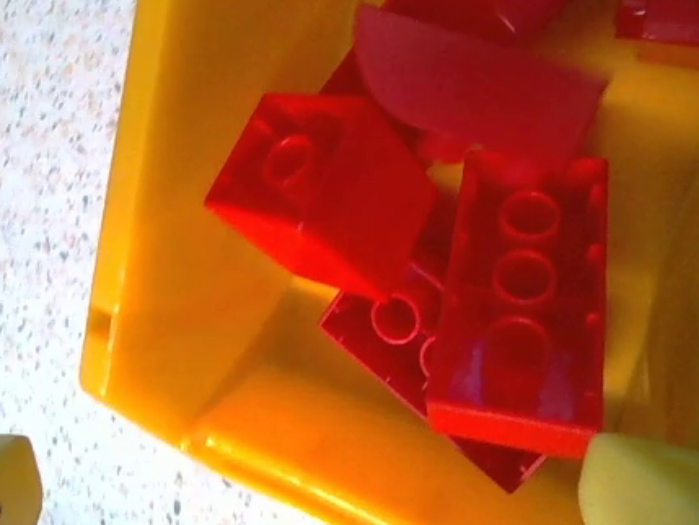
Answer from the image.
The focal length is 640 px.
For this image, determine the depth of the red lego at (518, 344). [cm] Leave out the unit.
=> 11.8
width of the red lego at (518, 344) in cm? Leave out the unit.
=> 2.9
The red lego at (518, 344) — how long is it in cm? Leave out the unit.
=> 5.0
